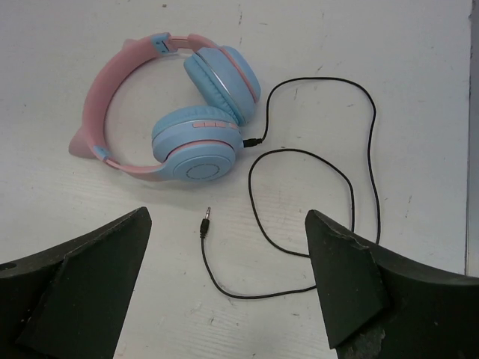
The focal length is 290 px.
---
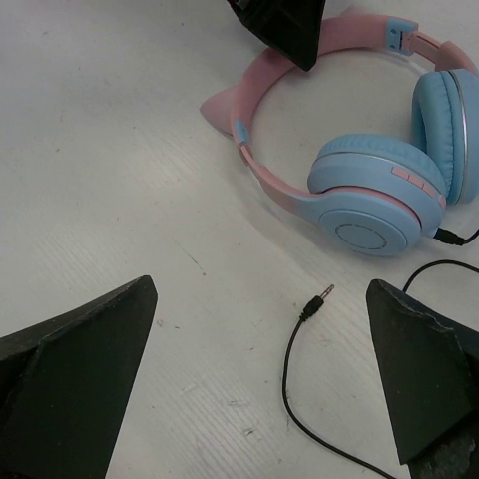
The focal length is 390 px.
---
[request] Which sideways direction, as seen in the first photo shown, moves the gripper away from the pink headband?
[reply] right
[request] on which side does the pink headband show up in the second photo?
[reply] right
